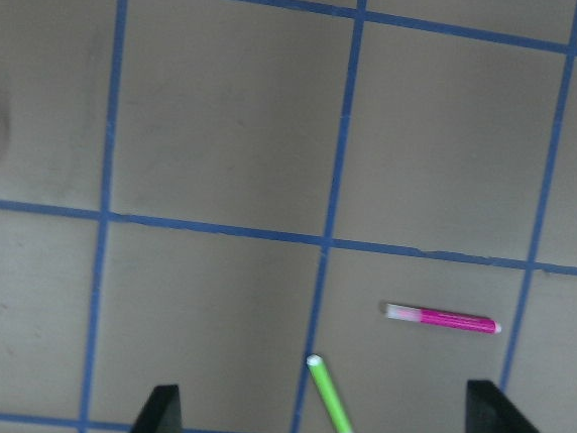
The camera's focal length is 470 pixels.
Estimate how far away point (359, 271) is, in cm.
52.5
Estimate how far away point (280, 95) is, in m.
0.49
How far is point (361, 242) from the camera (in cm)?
52.1
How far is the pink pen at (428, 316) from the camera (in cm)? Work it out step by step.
Actual size: about 13.9 cm
Edges: (383, 309), (500, 327)
Size in pixels = sqrt((500 - 383)^2 + (327 - 309)^2) = 118 px
Distance = focal length * actual size / size in pixels = 470 * 13.9 / 118 = 55.4 cm
